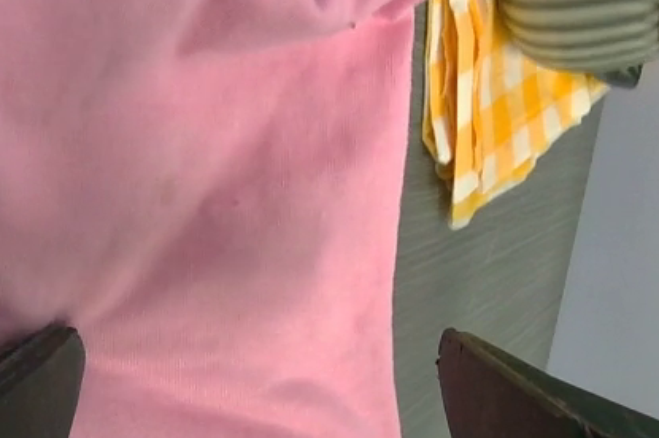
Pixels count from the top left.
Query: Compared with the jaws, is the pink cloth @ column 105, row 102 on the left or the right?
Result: Left.
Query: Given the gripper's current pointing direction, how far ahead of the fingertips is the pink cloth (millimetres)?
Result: ~31 mm.
